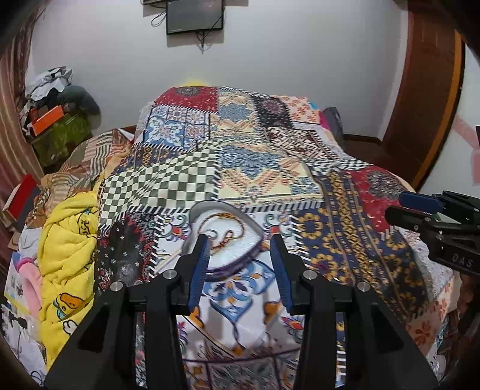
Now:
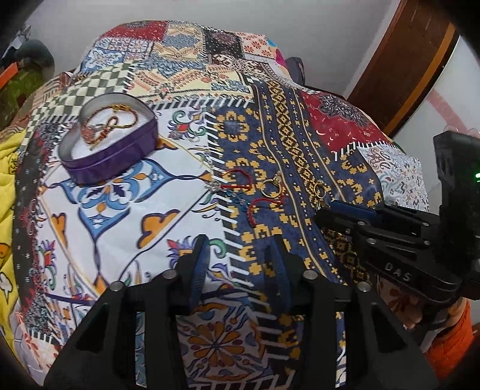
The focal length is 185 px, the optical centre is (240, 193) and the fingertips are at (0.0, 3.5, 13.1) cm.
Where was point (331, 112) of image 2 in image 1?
[378, 193]
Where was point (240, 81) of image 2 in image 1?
[308, 176]
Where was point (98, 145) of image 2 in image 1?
[219, 253]
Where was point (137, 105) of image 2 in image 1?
[241, 215]
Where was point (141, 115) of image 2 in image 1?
[246, 225]
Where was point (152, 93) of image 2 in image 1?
[243, 195]
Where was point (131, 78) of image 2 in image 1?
[219, 176]
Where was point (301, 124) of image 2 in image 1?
[357, 211]
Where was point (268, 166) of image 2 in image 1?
[337, 257]
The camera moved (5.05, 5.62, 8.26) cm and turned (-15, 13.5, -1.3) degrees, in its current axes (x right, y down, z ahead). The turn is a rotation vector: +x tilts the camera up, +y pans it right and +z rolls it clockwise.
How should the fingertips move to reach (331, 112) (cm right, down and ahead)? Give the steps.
In image 1: (378, 193)
Lens distortion: too large to triangulate
Estimated depth: about 25.8 cm
Right of the camera: about 15.0 cm
Down from the camera: about -13.4 cm
From the fingertips = (right, down, depth) - fingertips = (15.0, -13.4, 25.8) - (0.0, 3.5, 13.1) = (15.0, -16.9, 12.7) cm
Between the fingers? no
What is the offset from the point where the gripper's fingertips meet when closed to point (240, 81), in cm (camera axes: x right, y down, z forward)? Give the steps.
In image 1: (308, 176)
Lens distortion: too large to triangulate
Estimated depth: about 24.7 cm
Right of the camera: about 0.0 cm
Down from the camera: about -17.2 cm
From the fingertips = (right, down, depth) - fingertips = (0.0, -17.2, 24.7) - (0.0, 3.5, 13.1) = (0.0, -20.7, 11.6) cm
Between the fingers? no
